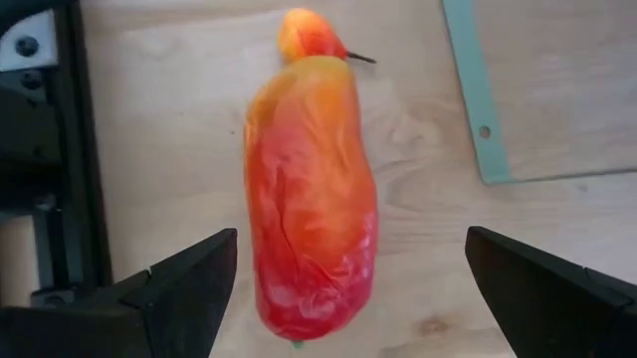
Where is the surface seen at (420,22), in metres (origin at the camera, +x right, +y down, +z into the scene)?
(0.057, -0.092, 0.183)

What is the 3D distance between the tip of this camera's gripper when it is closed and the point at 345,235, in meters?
0.02

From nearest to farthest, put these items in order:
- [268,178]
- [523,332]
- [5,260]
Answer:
[523,332] → [268,178] → [5,260]

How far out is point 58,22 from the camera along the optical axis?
0.15 metres

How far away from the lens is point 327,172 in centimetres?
12.9

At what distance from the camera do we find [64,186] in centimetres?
13.9

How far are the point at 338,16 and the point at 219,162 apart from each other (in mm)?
107

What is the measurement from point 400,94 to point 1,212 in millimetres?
190

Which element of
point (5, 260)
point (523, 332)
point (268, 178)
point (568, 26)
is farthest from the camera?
point (568, 26)

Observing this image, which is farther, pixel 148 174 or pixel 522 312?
pixel 148 174

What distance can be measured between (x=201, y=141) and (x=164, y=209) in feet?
0.14

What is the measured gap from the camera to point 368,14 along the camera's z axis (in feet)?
0.60

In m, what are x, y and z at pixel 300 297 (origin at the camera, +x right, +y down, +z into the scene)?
(-0.008, 0.045, 0.126)

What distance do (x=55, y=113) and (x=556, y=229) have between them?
0.24m

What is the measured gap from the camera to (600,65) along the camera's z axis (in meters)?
0.18

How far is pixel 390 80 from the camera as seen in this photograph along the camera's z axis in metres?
0.18

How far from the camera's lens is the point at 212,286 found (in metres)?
0.09

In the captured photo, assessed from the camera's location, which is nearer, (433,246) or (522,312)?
(522,312)

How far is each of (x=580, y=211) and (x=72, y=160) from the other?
0.25 metres

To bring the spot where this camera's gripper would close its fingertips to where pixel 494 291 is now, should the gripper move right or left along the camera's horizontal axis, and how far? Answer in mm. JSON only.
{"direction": "right", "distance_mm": 39}

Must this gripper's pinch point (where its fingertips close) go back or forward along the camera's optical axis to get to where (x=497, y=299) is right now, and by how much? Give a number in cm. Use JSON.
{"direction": "back", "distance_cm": 1.9}

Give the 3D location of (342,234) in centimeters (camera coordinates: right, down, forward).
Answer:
(0.8, 2.0, 12.7)

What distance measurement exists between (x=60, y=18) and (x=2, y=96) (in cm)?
7.1

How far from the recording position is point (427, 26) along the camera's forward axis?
18.3 cm

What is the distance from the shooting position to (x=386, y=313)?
0.17 meters

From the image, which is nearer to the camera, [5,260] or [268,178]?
[268,178]

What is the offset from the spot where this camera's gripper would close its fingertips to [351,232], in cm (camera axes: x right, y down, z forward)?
(0.2, 0.1, 1.9)
